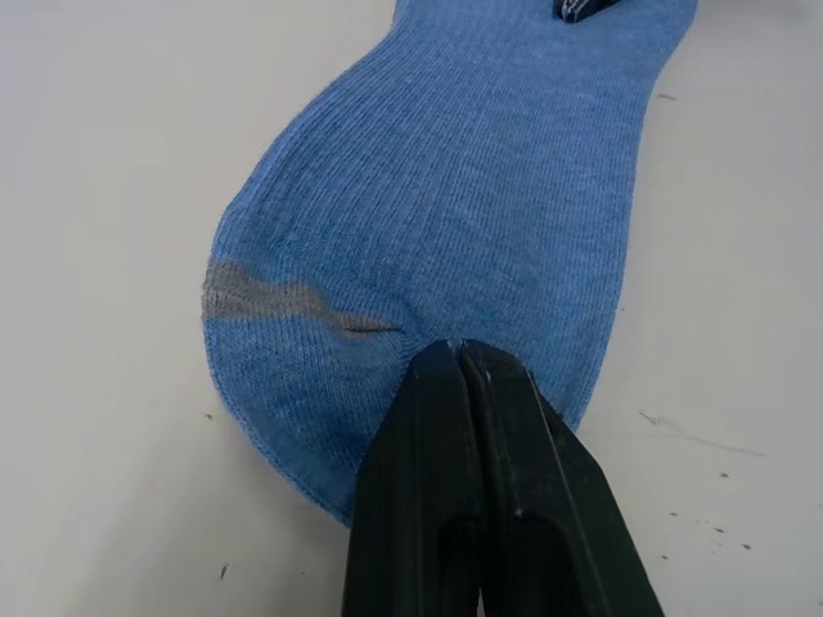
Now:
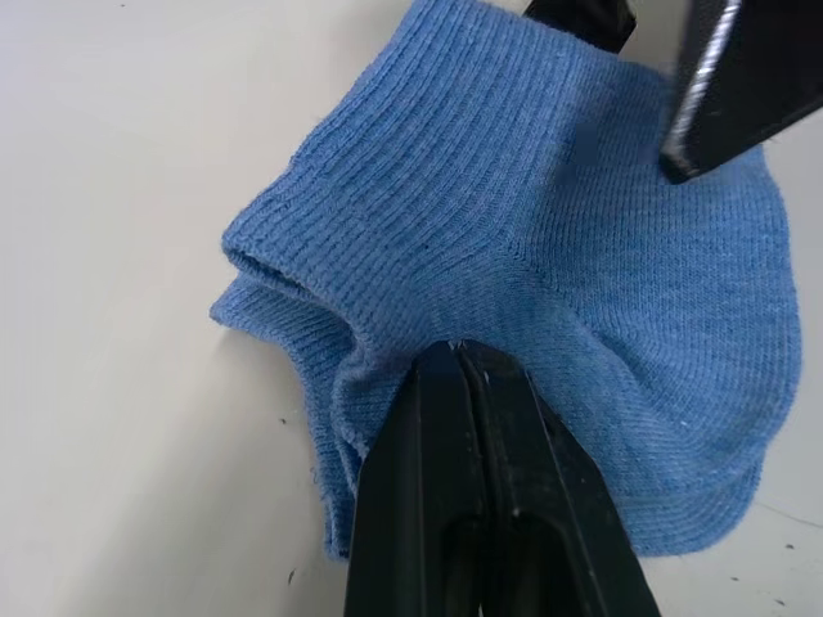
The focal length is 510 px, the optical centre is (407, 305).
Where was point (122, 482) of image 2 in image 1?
[39, 507]
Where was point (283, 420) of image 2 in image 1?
[209, 416]
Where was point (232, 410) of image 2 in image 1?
[154, 418]
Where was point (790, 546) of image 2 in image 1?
[726, 479]
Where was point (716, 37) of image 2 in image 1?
out of view
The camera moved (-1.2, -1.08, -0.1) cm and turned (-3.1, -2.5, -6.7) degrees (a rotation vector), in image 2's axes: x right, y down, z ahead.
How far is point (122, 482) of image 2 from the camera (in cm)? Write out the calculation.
Same point in image 1: (39, 507)
Lens distortion: small
Without the rotation = (39, 507) rotated by (3.1, 2.5, 6.7) degrees = (59, 430)
Parallax in x = 59 − 122 = -63 px
Pixels from centre = 59 − 407 = -348 px
Depth = (focal length × move right − pixels from centre × move ahead) / parallax = (510 × (-1.2) − (-348) × (-0.1)) / (-63) = (-612 − 34.8) / (-63) = -646.8 / (-63) = 10.3 cm
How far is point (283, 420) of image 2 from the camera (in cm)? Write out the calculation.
Same point in image 1: (209, 416)
Lens distortion: small
Without the rotation = (209, 416) rotated by (3.1, 2.5, 6.7) degrees = (226, 364)
Parallax in x = 226 − 283 = -57 px
Pixels from centre = 226 − 407 = -181 px
Depth = (focal length × move right − pixels from centre × move ahead) / parallax = (510 × (-1.2) − (-181) × (-0.1)) / (-57) = (-612 − 18.1) / (-57) = -630.1 / (-57) = 11.1 cm
